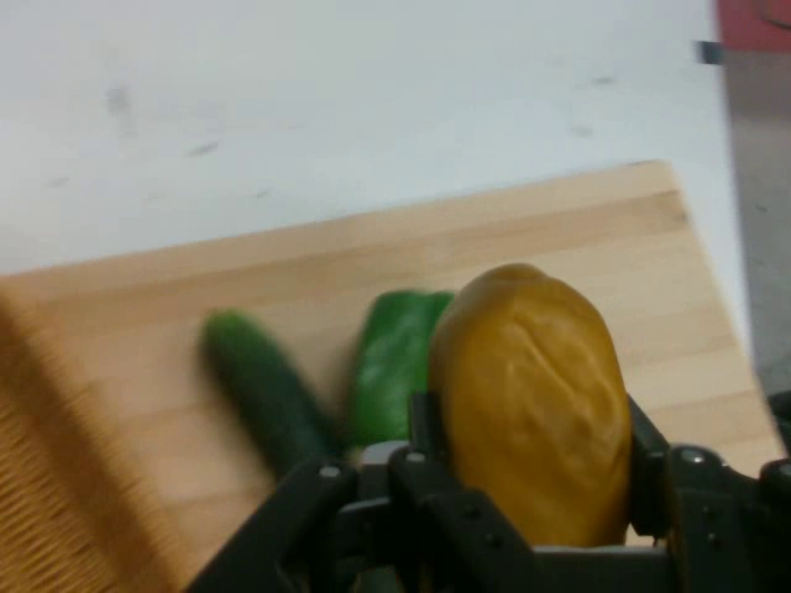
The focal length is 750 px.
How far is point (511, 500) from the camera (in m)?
0.15
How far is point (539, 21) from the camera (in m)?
0.49
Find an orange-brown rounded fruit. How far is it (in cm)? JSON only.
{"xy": [533, 402], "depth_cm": 15.0}
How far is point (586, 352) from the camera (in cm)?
15.6
